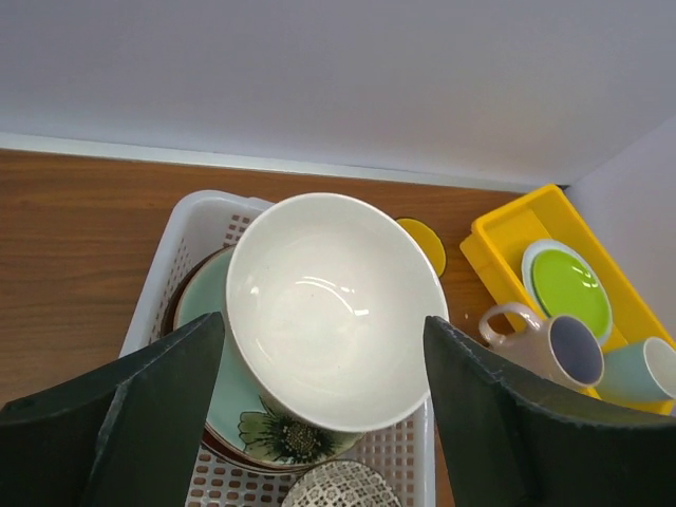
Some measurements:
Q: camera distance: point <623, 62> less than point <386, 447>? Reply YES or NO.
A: NO.
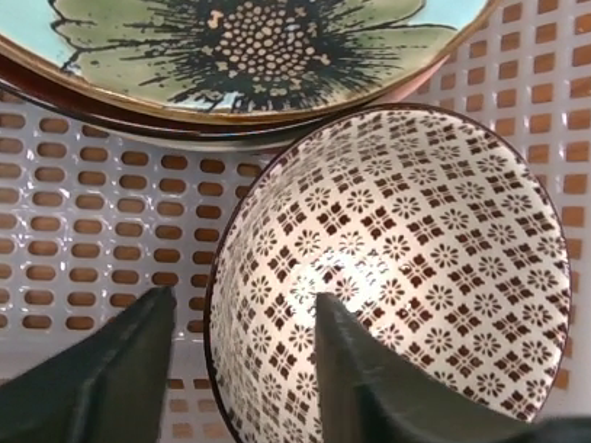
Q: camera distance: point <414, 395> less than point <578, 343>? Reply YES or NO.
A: YES.
